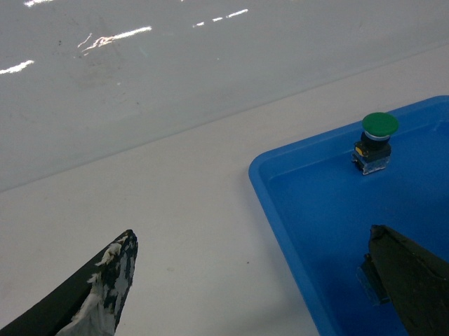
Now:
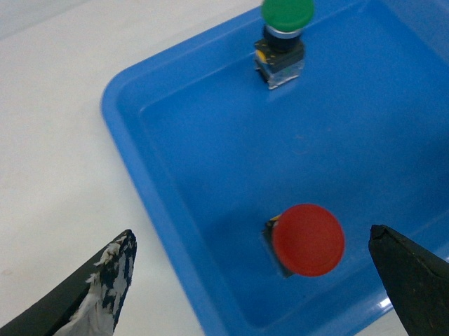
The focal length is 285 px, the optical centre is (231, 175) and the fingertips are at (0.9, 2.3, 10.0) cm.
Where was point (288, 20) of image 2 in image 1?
[381, 129]
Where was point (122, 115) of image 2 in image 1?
[262, 178]
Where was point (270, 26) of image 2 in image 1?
[367, 132]
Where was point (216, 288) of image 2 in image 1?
[326, 305]
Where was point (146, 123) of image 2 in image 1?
[273, 188]
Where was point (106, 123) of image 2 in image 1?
[251, 182]
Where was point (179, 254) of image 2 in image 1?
[302, 277]
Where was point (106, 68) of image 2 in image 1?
[246, 152]
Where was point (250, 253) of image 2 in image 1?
[349, 285]
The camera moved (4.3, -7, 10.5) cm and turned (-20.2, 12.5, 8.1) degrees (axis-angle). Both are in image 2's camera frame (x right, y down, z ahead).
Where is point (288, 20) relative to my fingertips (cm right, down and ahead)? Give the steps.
Match in image 1: (381, 129)
Lens distortion: small, but the shift is too small to rely on once the turn is undone
Depth ~ 19.5 cm
Right of the camera ~ 3.9 cm
Down from the camera ~ -10.8 cm
Offset = (right, down, depth) - fingertips = (3.9, -10.8, 19.5) - (0.9, 2.3, 10.0) = (3.0, -13.1, 9.5) cm
Between the fingers? no
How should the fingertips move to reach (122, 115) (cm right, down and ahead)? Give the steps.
Match in image 1: (262, 178)
Lens distortion: small
Without the rotation = (262, 178) rotated by (20.2, -12.5, -8.1) degrees = (192, 73)
Shift in x = 192 - 122 = 70 px
Pixels from centre = 192 - 231 = -39 px
Depth = (focal length * move right - pixels from centre * move ahead) / shift = (285 * 4.3 - (-39) * 10.5) / 70 = (1225.5 - (-409.5)) / 70 = 1635 / 70 = 23.4 cm
Right of the camera = (x - centre x) * depth / focal length = (122 - 231) * 23.4 / 285 = -8.9 cm
Down from the camera = (y - centre y) * depth / focal length = (115 - 175) * 23.4 / 285 = -4.9 cm
Offset = (right, down, depth) - fingertips = (-8.9, -4.9, 23.4) - (0.9, 2.3, 10.0) = (-9.8, -7.2, 13.4) cm
Between the fingers? no
